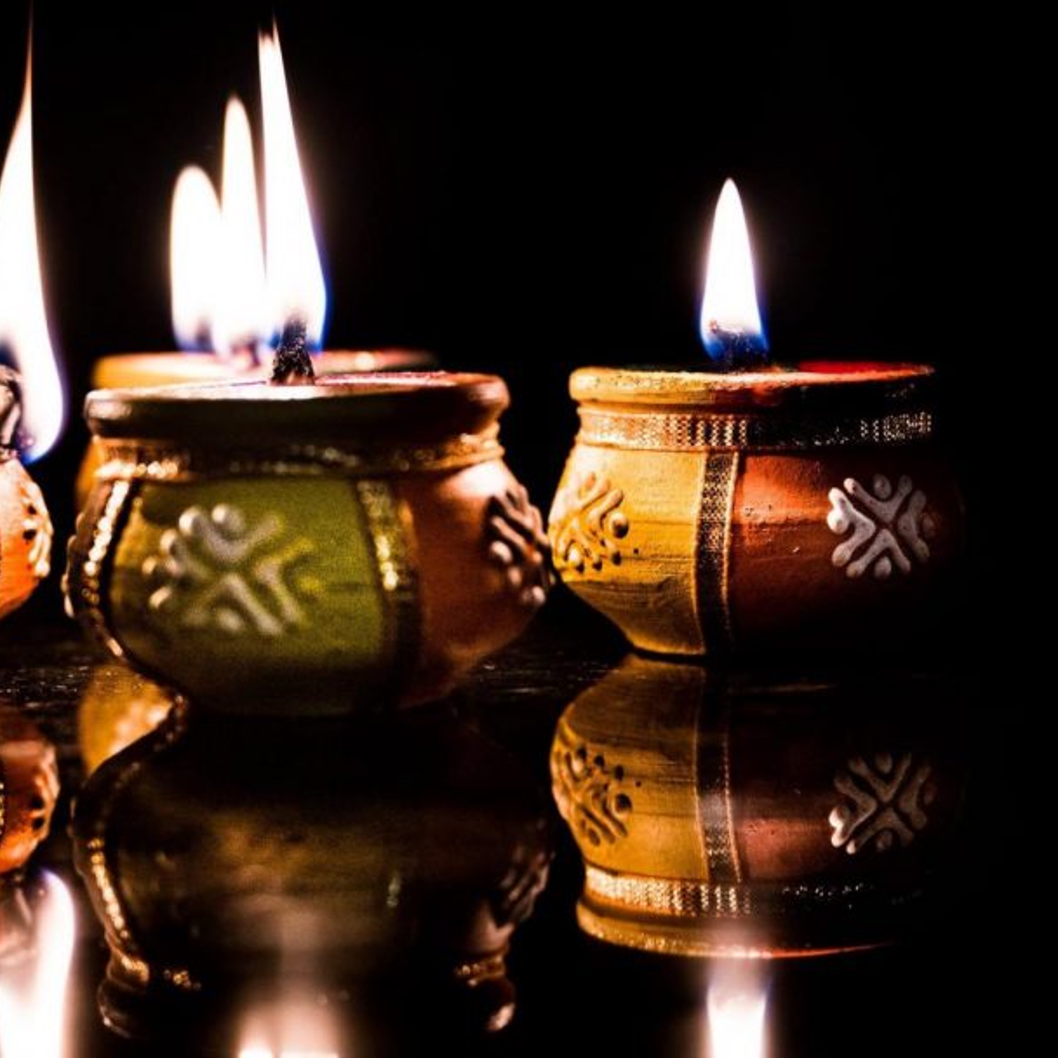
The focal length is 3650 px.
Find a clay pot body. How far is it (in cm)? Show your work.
Position in the image: (307, 538)
Edge pixels: (73, 542), (543, 538)
Apparent size = √((543 − 73)² + (542 − 538)²) = 470 px
True size ≈ 6.2 cm
Distance from the camera = focal length × true size ÷ apparent size = 3650 × 6.2 ÷ 470 = 48.1 cm
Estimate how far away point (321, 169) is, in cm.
69.1
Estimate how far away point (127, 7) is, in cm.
70.1
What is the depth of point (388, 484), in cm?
48.4
